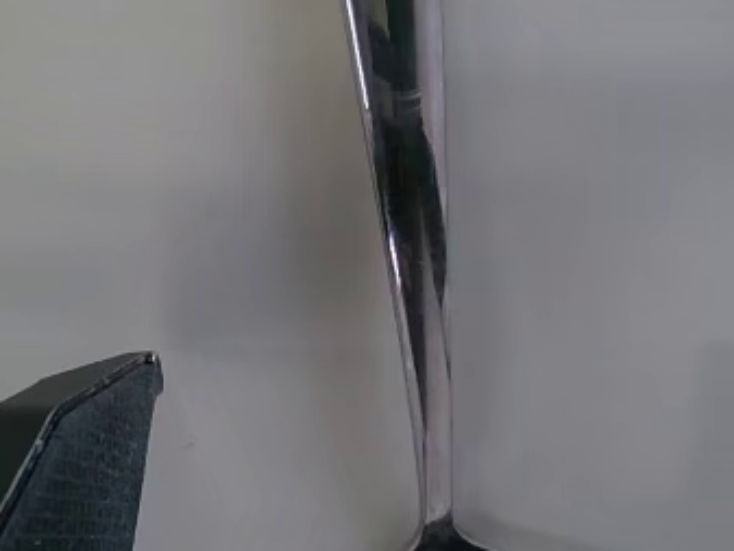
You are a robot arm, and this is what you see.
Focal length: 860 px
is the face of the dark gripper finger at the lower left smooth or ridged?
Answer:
ridged
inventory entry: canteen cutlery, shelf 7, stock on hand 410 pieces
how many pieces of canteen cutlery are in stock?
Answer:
there are 410 pieces in stock.
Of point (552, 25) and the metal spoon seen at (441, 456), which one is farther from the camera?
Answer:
The metal spoon seen at (441, 456)
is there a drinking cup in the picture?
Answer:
no
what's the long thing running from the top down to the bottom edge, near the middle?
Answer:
it's the handle of a shiny metal utensil that looks like a spoon.
